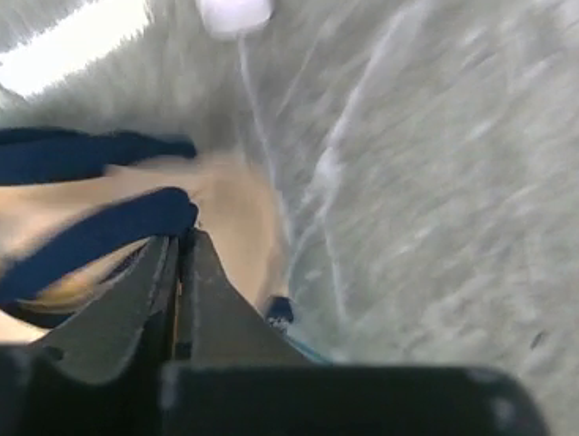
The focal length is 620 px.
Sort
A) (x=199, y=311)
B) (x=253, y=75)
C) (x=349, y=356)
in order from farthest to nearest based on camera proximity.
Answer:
1. (x=349, y=356)
2. (x=253, y=75)
3. (x=199, y=311)

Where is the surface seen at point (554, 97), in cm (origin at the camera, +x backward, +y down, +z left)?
(-31.7, -6.0, -13.0)

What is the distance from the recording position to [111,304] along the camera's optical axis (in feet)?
0.309

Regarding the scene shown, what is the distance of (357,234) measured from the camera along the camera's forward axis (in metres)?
0.320

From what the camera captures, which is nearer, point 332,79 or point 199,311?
point 199,311

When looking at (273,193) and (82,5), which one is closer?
(82,5)

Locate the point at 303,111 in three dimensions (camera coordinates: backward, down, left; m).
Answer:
(-0.296, -0.051, -0.006)

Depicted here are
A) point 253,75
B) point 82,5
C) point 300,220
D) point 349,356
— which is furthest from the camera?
point 349,356

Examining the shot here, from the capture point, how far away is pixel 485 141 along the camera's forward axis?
318 millimetres

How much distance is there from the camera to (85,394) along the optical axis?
0.042 meters

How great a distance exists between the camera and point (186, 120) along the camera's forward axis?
0.940ft

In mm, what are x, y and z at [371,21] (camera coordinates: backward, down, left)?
(-290, -92, -38)

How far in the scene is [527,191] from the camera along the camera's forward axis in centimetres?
33.0

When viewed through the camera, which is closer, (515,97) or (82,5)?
(82,5)

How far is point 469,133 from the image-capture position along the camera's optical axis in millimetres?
315

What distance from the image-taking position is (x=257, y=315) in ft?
0.307

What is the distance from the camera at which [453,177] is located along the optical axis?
0.320m

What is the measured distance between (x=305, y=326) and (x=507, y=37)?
0.571 ft

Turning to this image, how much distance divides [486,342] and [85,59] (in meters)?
0.254

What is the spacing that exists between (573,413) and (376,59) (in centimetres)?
23.2

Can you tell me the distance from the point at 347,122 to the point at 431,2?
0.222 feet

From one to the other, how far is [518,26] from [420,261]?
4.90 inches

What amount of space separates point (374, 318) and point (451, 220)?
64mm
